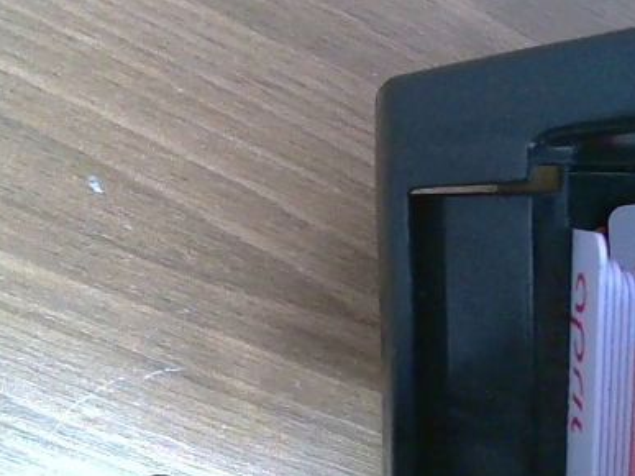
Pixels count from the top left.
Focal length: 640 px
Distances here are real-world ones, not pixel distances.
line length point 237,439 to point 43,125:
6 centimeters
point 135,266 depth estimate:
12 centimeters
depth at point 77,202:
12 centimeters
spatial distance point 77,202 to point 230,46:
4 centimeters
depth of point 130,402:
12 centimeters
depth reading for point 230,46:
12 centimeters
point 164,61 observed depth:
12 centimeters
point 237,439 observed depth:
12 centimeters
